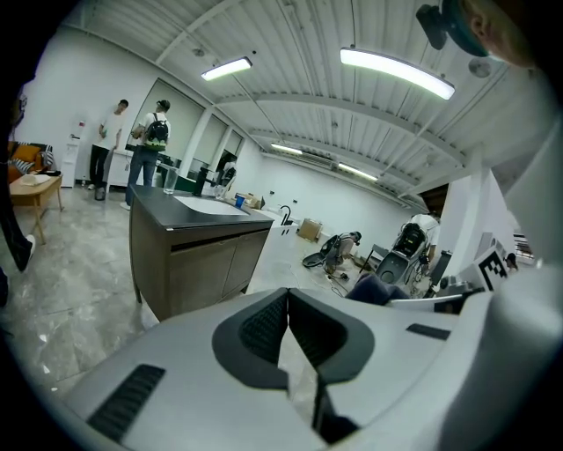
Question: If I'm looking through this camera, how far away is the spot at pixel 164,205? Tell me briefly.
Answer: 39cm.

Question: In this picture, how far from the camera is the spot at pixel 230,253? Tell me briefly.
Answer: About 66cm.

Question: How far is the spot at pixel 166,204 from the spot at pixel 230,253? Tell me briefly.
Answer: 38cm or so.

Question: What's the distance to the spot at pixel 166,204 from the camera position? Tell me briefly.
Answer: Looks like 41cm.

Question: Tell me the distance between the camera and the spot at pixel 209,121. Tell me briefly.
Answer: Roughly 306cm from the viewpoint.

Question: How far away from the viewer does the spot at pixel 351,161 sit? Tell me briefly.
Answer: Looks like 346cm.

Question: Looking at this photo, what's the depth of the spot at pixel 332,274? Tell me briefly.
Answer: It's 242cm away.

